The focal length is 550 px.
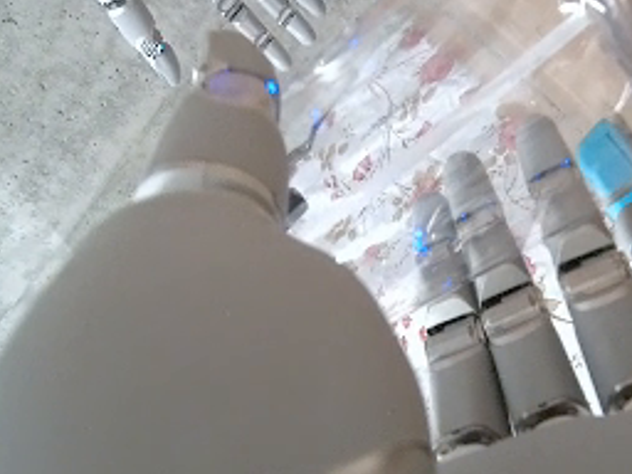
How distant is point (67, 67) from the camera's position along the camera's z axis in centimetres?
91.2

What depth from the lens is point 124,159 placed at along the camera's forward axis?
1.03 meters

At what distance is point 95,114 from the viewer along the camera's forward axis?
3.160 ft

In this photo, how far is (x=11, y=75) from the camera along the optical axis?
892 mm

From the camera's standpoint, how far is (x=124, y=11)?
40.4cm

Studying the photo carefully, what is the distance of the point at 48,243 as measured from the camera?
3.511 ft

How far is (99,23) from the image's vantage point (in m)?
0.89

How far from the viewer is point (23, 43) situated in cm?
87.5

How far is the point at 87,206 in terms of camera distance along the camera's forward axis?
1054 mm
